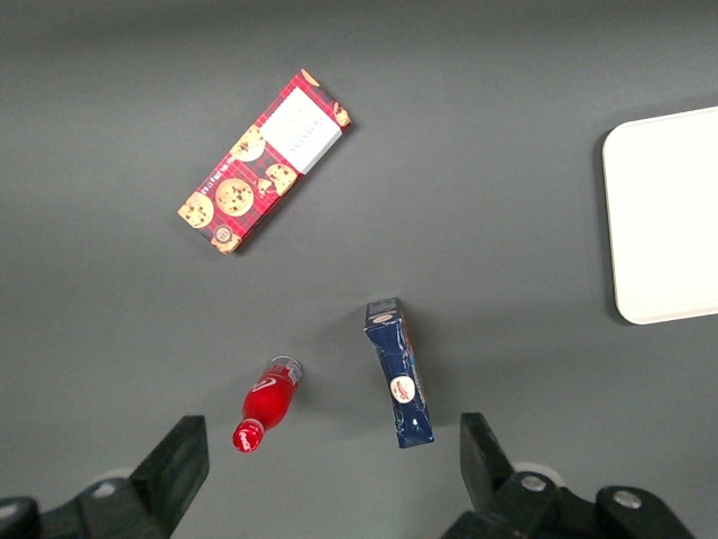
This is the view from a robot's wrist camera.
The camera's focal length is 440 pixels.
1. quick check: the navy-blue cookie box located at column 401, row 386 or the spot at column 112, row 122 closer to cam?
the navy-blue cookie box located at column 401, row 386
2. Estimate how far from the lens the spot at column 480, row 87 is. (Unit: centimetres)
54.0 cm
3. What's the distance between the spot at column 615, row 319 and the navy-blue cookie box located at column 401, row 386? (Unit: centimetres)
32.9 cm
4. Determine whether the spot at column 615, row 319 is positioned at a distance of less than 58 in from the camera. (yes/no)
yes
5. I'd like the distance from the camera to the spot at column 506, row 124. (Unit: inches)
21.5 in
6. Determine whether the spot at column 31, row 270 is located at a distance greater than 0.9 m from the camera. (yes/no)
no
